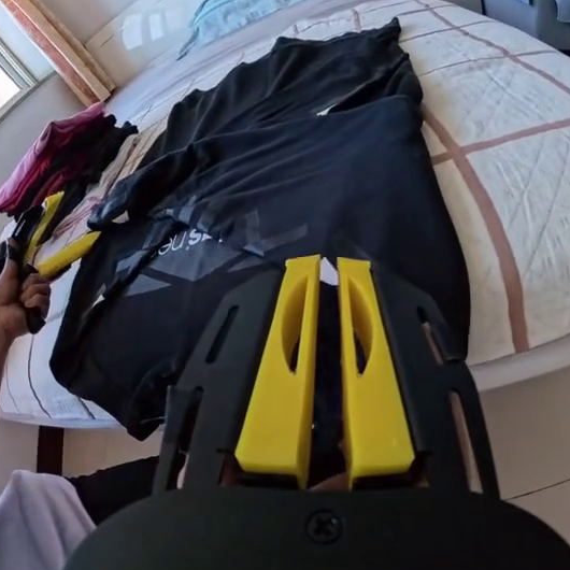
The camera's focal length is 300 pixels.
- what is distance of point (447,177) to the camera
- about 22.2 cm
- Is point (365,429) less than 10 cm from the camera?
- yes
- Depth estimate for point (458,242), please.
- about 19.0 cm
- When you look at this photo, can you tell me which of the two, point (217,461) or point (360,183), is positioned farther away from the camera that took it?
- point (360,183)
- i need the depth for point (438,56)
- about 34.6 cm
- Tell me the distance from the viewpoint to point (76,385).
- about 35.7 cm
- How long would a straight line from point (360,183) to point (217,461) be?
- about 24.6 cm
